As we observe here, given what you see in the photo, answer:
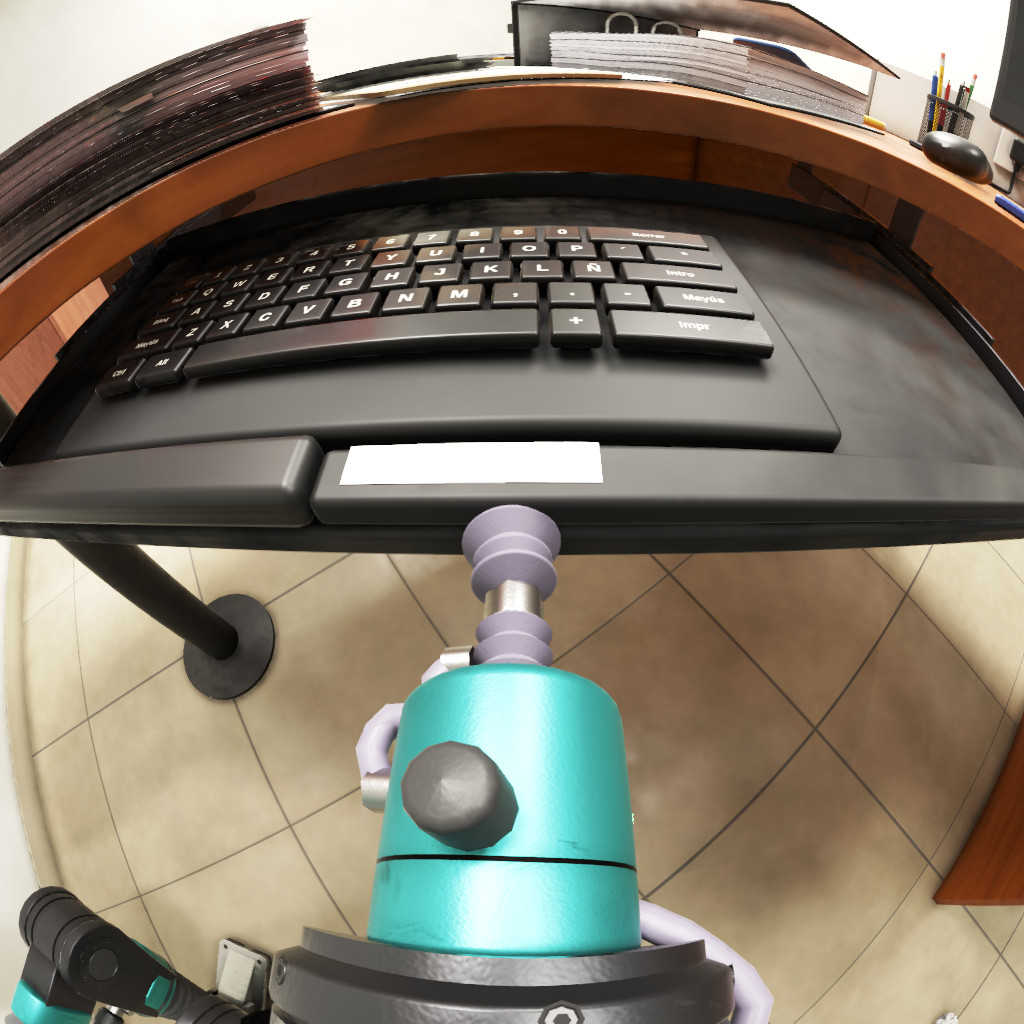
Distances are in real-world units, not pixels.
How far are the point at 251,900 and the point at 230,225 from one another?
2.992 feet

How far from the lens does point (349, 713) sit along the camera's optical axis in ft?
2.355

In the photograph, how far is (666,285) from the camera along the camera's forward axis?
0.154 m

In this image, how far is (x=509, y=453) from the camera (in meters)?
0.120

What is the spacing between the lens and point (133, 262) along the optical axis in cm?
25.0

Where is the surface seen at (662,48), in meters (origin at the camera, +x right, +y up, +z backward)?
(0.116, 0.357, -0.230)

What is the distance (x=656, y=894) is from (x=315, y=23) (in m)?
3.656

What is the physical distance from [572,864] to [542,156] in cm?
87.3

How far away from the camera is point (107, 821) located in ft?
1.817

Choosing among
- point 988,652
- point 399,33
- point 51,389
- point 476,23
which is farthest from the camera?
point 476,23

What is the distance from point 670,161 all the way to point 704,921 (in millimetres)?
1390

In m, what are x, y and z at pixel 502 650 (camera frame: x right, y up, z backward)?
(-0.002, -0.026, -0.088)

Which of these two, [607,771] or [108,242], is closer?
[607,771]

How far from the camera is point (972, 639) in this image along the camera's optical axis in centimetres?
68.4

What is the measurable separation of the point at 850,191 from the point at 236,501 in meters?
1.017

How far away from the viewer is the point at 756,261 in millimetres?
213

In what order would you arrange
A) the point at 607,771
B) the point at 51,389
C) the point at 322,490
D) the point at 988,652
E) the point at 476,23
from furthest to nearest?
the point at 476,23
the point at 988,652
the point at 51,389
the point at 322,490
the point at 607,771

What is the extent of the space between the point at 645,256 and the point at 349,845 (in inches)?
31.97

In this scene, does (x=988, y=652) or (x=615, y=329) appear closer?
(x=615, y=329)

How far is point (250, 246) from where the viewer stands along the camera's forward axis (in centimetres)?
26.5

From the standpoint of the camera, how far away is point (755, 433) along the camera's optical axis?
122 millimetres

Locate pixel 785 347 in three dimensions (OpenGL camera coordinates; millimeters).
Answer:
(97, 58, -143)
